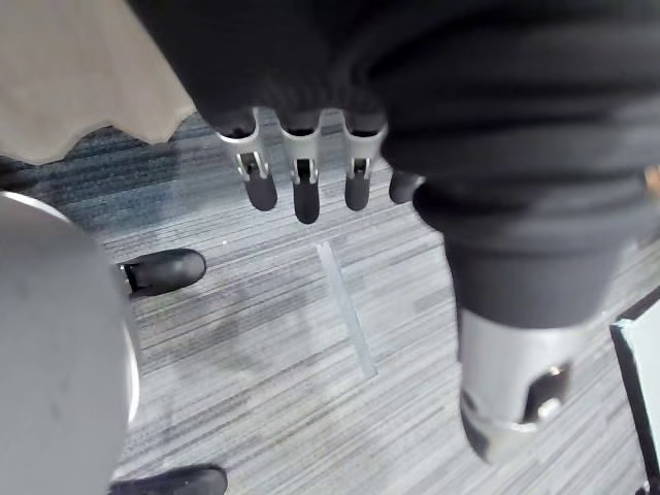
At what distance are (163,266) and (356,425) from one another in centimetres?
46.3

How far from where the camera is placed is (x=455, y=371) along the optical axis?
0.730 meters

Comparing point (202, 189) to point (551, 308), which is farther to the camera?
point (202, 189)

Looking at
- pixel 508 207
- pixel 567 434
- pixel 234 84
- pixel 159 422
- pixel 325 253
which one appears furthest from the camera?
pixel 567 434

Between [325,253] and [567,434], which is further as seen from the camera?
[567,434]

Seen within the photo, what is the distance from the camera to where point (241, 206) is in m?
0.565

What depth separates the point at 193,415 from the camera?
0.510 meters

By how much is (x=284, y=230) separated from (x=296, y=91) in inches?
20.71

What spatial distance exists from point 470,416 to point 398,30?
0.074 m

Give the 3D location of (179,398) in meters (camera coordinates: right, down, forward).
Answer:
(-0.256, 0.226, 0.504)

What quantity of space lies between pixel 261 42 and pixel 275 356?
563 mm

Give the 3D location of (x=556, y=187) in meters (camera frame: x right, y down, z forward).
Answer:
(0.031, -0.010, 0.044)

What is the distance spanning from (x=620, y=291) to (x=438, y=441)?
83.3cm

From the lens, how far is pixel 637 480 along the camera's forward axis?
1023 millimetres

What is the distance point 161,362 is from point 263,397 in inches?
7.02

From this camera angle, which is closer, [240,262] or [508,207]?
[508,207]

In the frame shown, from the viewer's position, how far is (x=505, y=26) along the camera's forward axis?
0.041 m

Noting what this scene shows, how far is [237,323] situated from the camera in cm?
54.7

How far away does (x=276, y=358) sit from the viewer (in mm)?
568

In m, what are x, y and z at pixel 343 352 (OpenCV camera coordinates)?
(0.009, 0.188, 0.622)

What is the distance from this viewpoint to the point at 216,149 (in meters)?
0.553

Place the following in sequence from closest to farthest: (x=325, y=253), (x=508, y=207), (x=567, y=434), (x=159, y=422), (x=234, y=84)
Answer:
1. (x=508, y=207)
2. (x=234, y=84)
3. (x=159, y=422)
4. (x=325, y=253)
5. (x=567, y=434)

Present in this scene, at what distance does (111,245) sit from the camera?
0.485 metres
